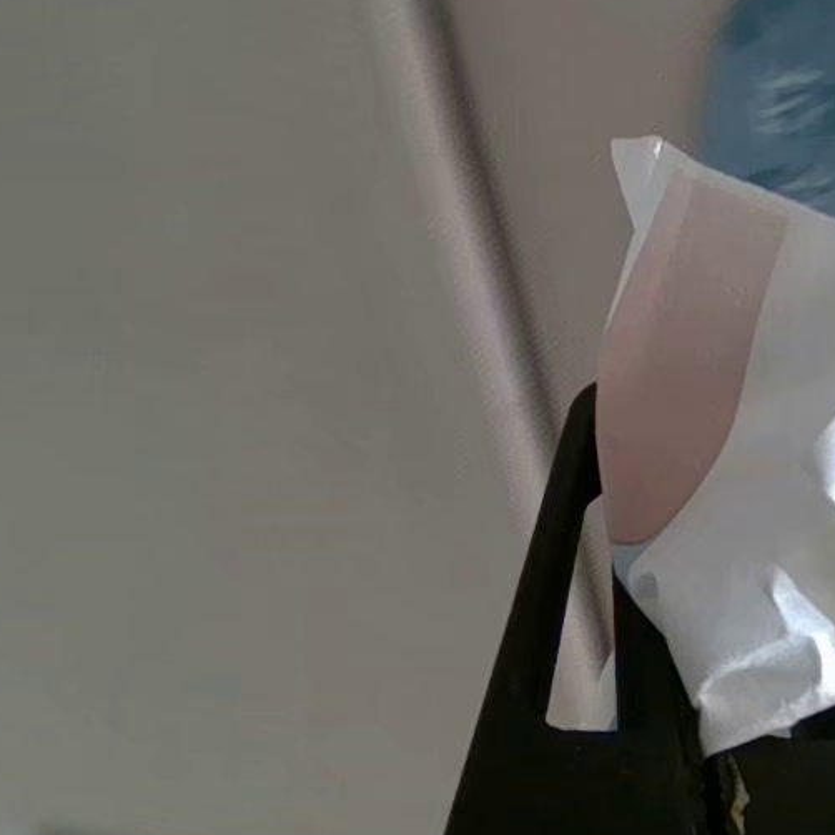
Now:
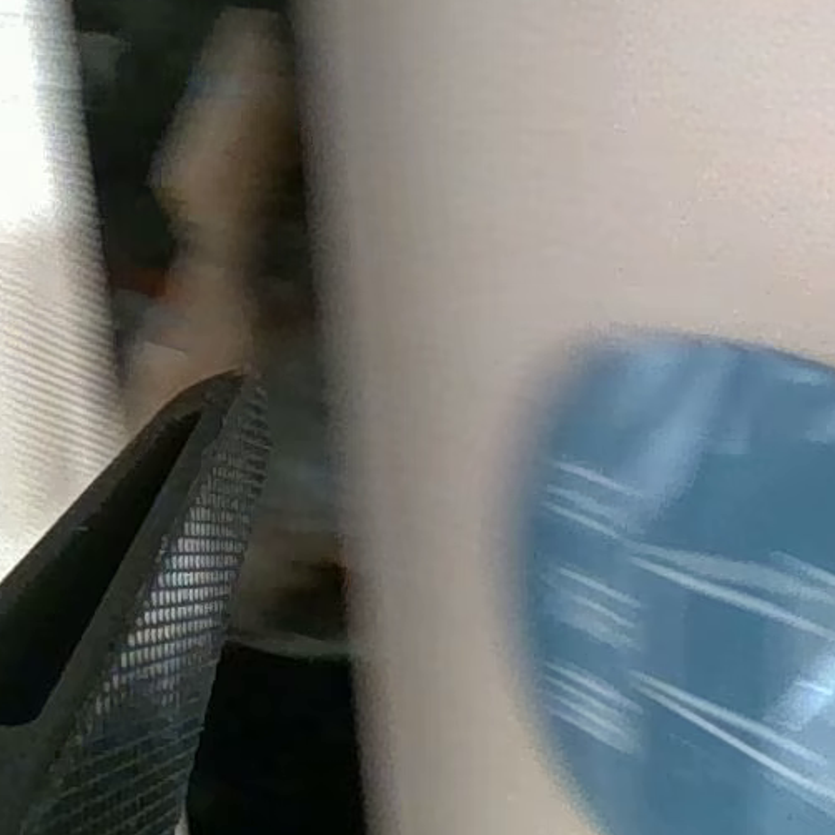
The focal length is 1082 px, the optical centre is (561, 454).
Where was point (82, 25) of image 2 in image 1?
out of view
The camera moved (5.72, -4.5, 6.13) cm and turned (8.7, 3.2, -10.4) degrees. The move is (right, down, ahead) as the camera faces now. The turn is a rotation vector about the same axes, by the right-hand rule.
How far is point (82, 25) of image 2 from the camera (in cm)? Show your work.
Match in image 1: out of view, so can't triangulate
Estimated depth ≈ 14.1 cm
